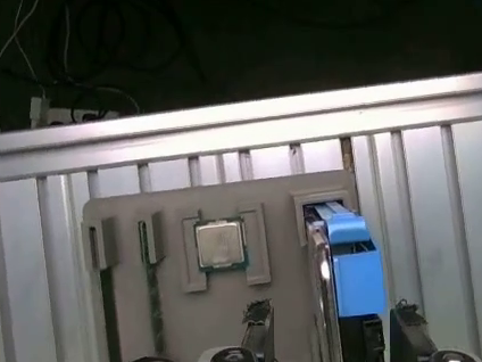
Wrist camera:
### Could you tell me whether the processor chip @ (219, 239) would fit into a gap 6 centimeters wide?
yes

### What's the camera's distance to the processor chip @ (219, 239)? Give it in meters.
0.326

